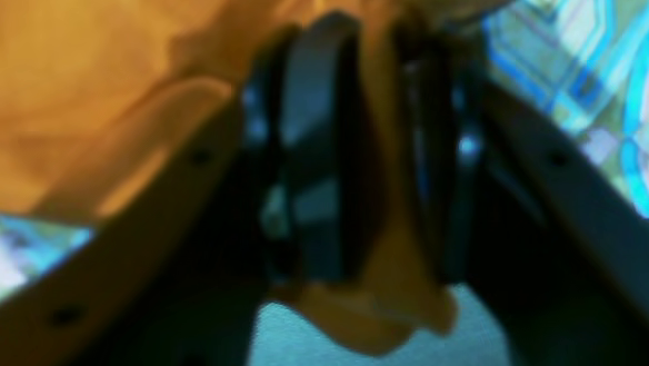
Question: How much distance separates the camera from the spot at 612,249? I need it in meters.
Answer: 0.07 m

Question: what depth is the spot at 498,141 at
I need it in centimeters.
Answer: 9 cm

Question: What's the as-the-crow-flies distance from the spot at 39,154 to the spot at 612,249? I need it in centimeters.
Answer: 11 cm

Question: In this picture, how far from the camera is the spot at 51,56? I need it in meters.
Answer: 0.12 m

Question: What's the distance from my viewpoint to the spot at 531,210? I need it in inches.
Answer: 3 in

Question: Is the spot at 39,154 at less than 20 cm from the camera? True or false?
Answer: true

